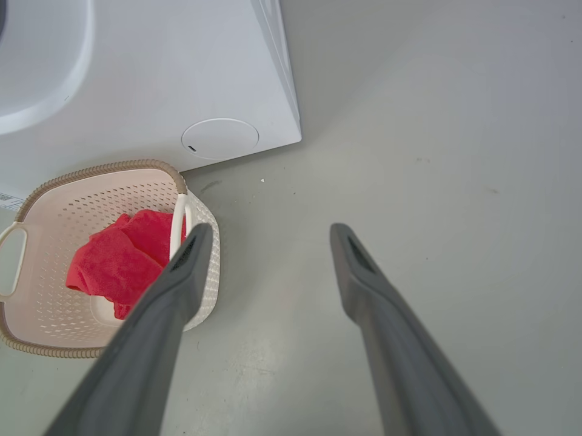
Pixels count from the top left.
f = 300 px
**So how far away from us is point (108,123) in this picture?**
36.3 centimeters

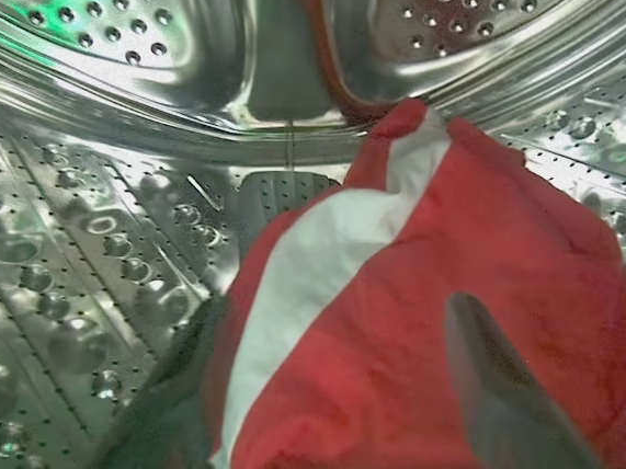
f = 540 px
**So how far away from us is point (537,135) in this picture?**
32.6 centimeters

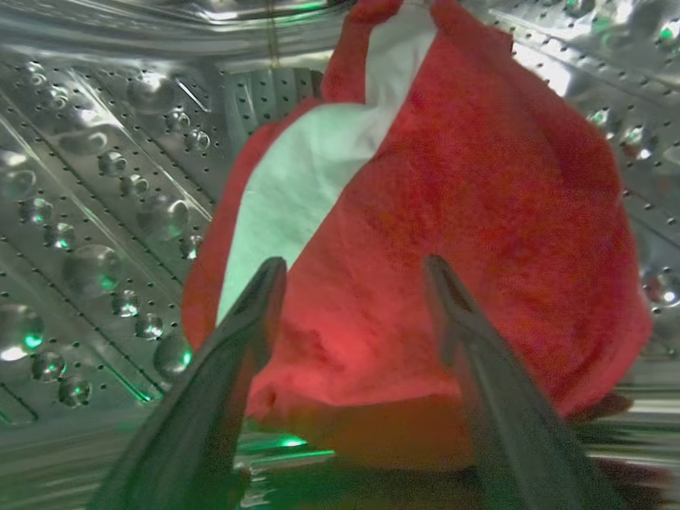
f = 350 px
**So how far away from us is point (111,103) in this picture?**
20.9 centimeters

